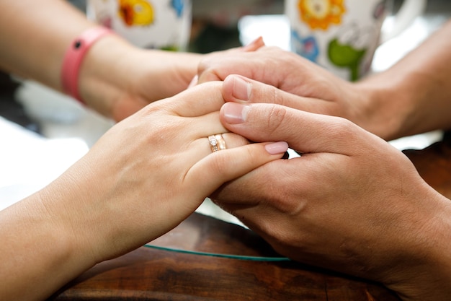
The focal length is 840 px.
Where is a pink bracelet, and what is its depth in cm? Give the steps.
Location: (78, 59)
Opposite edges: (65, 92), (92, 27)
Size in pixels = sqrt((92 - 65)^2 + (92 - 27)^2) = 70 px
Physical size ≈ 5.3 cm
Distance from the camera = focal length * physical size / size in pixels = 840 * 5.3 / 70 = 63.6 cm
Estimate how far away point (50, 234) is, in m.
0.477
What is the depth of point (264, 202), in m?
0.482
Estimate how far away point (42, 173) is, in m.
0.561
